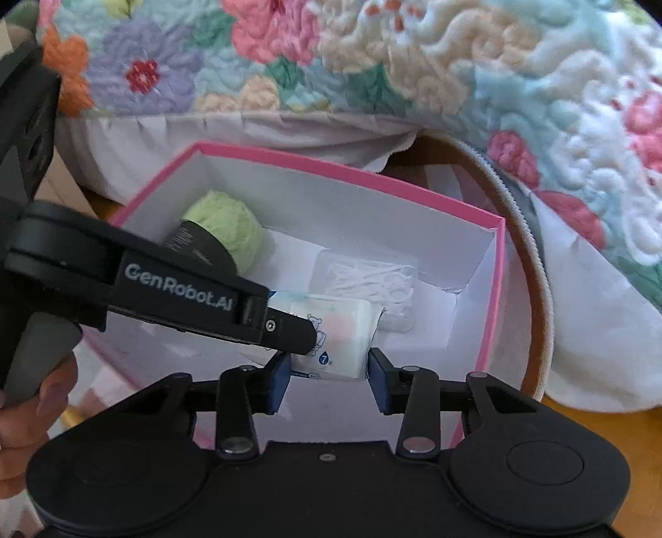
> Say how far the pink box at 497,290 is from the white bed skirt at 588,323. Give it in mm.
89mm.
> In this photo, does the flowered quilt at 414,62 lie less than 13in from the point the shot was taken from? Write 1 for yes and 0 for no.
1
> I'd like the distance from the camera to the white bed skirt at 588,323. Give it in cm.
15.5cm.
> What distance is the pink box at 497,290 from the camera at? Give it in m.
0.154m.
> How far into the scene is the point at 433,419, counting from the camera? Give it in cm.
6.6cm.
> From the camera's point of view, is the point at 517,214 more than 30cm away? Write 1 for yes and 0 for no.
0
